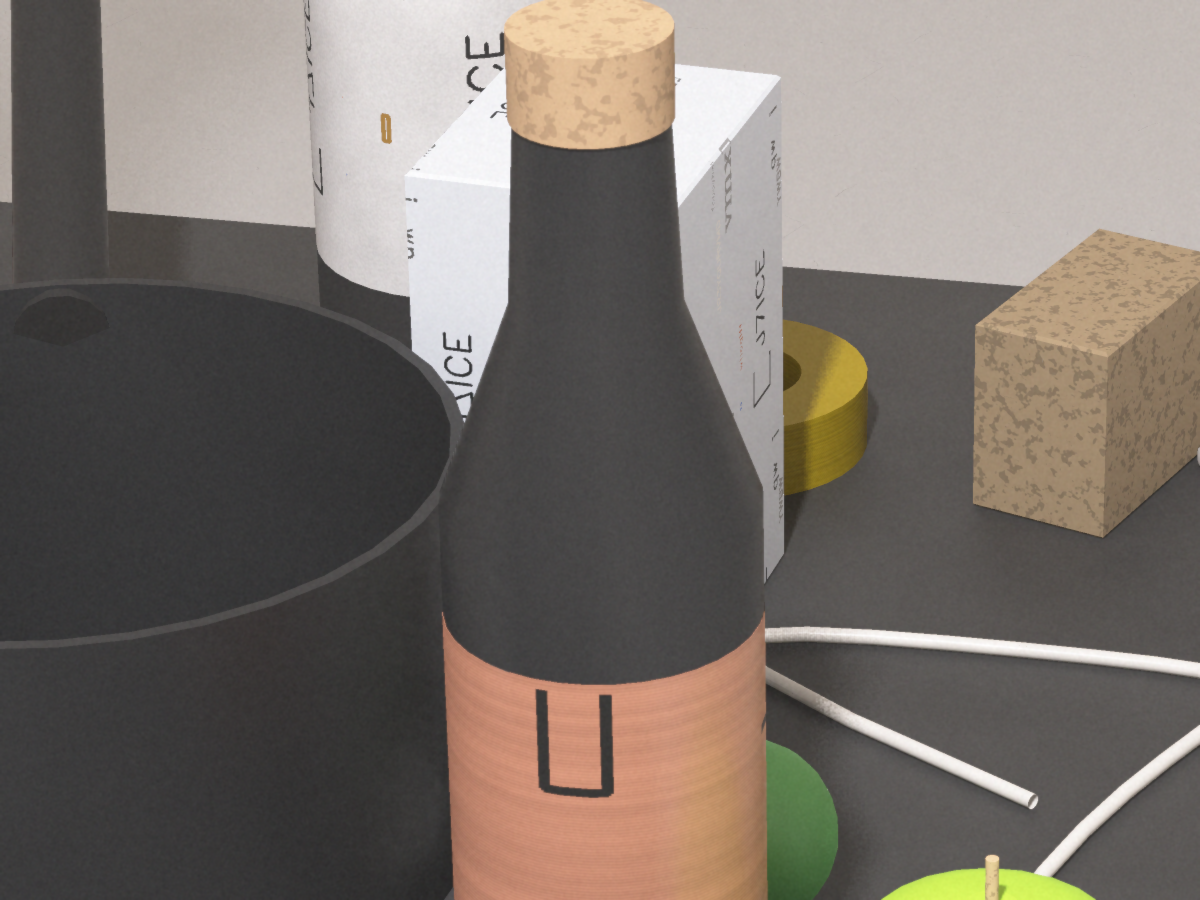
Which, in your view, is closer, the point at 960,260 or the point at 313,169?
the point at 313,169

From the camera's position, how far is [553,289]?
0.879 meters

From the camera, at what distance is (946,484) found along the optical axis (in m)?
1.214

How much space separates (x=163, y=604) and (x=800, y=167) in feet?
7.019

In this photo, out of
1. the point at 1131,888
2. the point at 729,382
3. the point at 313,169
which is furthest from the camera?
the point at 313,169

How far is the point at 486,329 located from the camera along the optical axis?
1.092 m

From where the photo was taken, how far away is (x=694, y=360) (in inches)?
35.12

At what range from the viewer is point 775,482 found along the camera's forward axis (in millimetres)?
1167

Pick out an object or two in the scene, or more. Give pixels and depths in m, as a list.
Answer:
- bottle [601, 514]: 0.885 m

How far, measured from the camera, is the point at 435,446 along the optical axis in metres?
1.058

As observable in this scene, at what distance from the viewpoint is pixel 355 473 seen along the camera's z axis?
1.096 meters

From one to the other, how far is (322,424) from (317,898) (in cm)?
13.4

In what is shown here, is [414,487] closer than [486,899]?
No

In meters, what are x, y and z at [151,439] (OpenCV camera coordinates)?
(-0.101, -0.002, 1.119)

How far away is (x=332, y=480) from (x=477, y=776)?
195mm

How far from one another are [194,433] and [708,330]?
0.391ft

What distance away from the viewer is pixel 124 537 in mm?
1130

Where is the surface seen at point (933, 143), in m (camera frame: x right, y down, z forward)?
(0.221, -0.203, 3.282)
